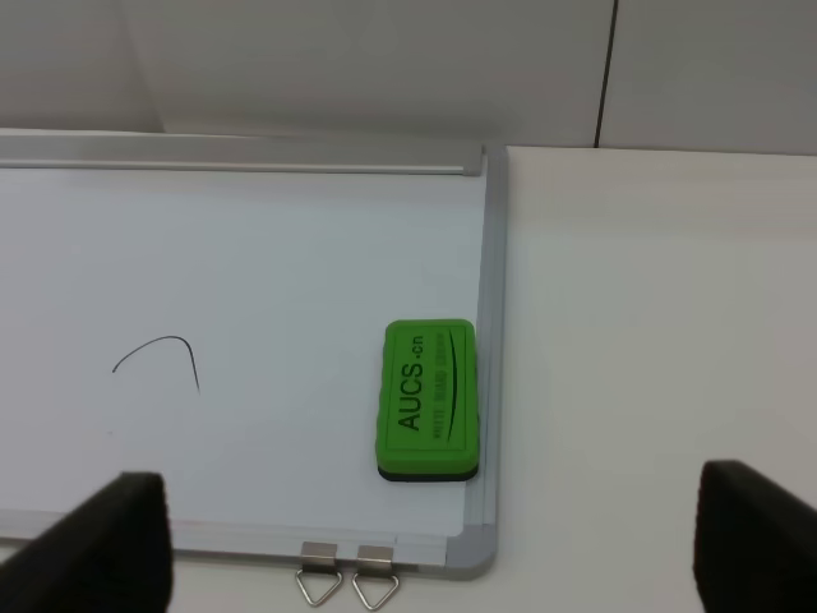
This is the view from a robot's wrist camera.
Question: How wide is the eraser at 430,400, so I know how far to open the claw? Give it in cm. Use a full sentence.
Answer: To fit around the eraser at 430,400, the fingers should spread 5.9 cm.

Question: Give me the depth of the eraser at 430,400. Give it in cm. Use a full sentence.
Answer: The eraser at 430,400 has a depth from the camera of 46.6 cm.

